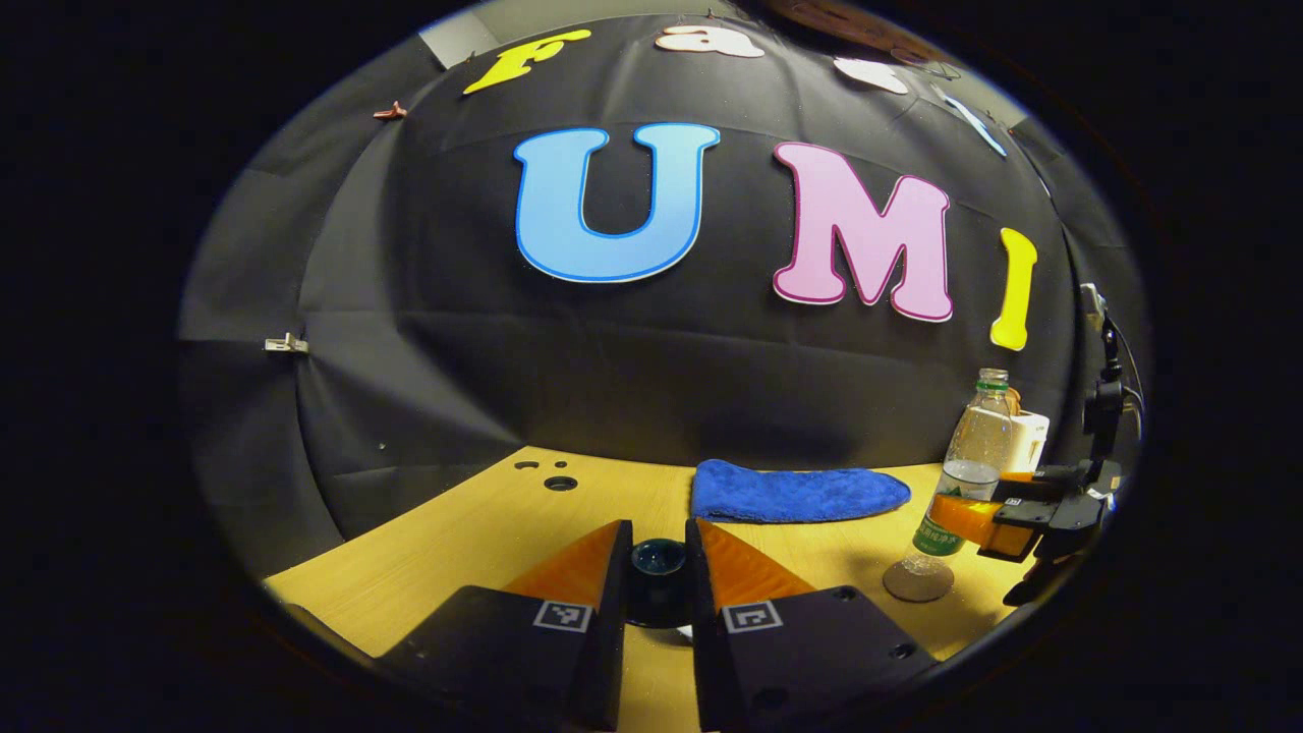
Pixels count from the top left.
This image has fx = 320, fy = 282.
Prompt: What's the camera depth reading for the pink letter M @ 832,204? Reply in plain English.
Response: The depth of the pink letter M @ 832,204 is 0.377 meters.

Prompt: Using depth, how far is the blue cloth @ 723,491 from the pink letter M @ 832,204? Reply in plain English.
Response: From the blue cloth @ 723,491 to the pink letter M @ 832,204 it is 0.529 meters.

